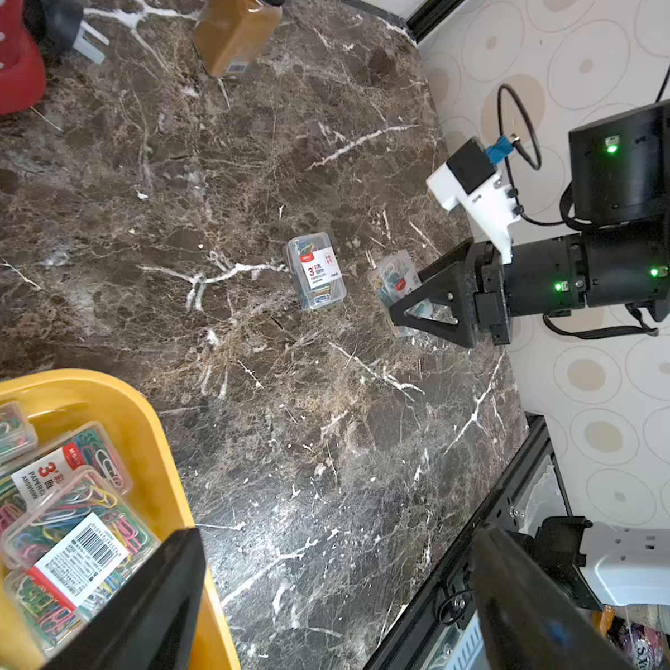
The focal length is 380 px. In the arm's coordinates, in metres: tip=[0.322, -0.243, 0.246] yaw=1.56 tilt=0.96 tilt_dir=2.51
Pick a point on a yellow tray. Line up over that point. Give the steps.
Yellow tray: pixel (123, 412)
Where the gripper would land: (135, 482)
Error right in the picture ≈ -0.016 m
Error up in the picture ≈ 0.041 m
Picture right, in the arm's axes = (cos(yaw), sin(yaw)) = (cos(1.56), sin(1.56)) = (0.011, 1.000)
Picture up, in the arm's axes = (-sin(yaw), cos(yaw)) = (-1.000, 0.011)
Move = error right * picture right + error up * picture up = -0.016 * (0.011, 1.000) + 0.041 * (-1.000, 0.011) = (-0.041, -0.016) m
Goal = tip + move = (0.322, -0.243) + (-0.041, -0.016) = (0.281, -0.259) m
Length of the move = sqrt((-0.041)^2 + (-0.016)^2) = 0.044 m
Lined up already (within 0.02 m)? 0.044 >= 0.02, so no
